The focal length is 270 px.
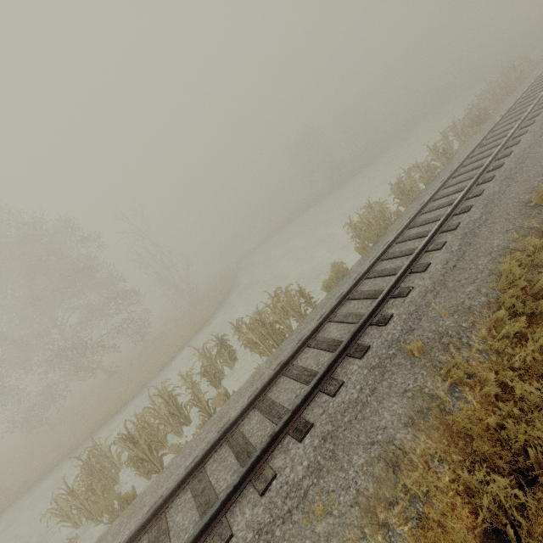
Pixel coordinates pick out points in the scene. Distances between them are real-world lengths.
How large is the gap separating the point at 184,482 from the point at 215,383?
187 inches

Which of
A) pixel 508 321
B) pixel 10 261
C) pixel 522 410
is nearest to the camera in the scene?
pixel 522 410

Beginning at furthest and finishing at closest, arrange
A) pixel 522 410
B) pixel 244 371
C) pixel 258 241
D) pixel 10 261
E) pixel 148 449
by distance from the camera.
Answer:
pixel 258 241 > pixel 10 261 > pixel 244 371 > pixel 148 449 > pixel 522 410

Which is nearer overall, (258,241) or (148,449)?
(148,449)

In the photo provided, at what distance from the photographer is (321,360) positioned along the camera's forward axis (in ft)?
21.1

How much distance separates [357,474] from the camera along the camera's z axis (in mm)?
3873

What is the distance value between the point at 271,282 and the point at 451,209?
43.4ft

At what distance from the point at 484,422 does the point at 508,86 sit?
2902cm

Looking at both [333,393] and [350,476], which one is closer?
[350,476]

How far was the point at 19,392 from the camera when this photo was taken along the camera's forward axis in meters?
19.4

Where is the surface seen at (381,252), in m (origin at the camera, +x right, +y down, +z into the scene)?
(3.67, -0.64, 9.06)

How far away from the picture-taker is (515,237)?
5969mm

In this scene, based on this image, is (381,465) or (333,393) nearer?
(381,465)

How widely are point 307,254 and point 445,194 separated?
37.1 feet

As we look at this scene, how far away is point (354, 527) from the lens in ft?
11.2

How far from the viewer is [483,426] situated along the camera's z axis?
3.80 meters

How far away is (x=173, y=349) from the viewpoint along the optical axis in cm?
1962

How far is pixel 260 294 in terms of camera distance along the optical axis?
754 inches

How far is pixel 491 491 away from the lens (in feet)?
9.78

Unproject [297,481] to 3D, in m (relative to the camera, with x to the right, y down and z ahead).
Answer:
(0.41, 3.30, 4.27)
